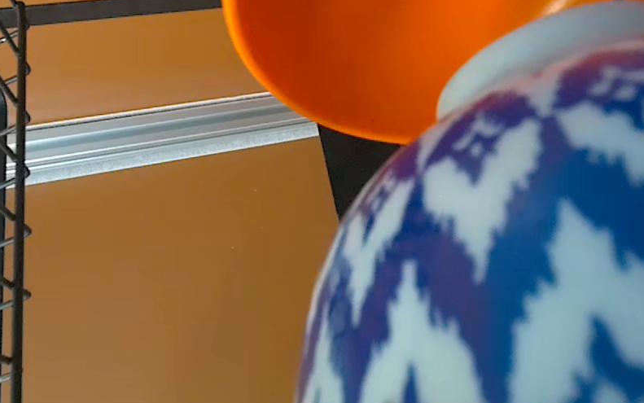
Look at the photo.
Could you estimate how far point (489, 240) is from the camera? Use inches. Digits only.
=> 2.0
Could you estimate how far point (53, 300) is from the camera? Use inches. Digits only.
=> 22.8
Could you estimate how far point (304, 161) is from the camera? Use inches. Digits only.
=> 25.5
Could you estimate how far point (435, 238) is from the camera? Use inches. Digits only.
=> 2.1
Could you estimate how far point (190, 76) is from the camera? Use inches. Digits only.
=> 22.1
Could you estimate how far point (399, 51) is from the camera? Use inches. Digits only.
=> 5.6
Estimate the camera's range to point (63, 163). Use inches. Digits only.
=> 23.7
